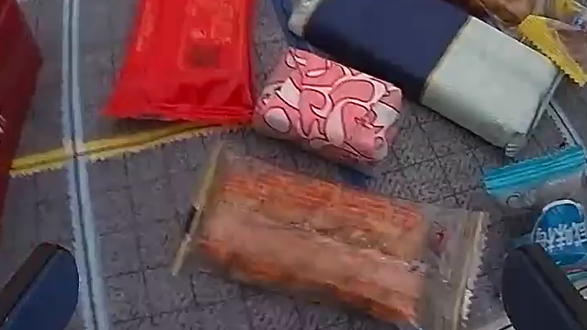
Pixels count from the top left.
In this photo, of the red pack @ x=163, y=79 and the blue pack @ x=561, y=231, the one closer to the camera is the blue pack.
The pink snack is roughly 40 millimeters across.
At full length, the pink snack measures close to 60 millimeters.
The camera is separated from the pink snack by 212 millimeters.
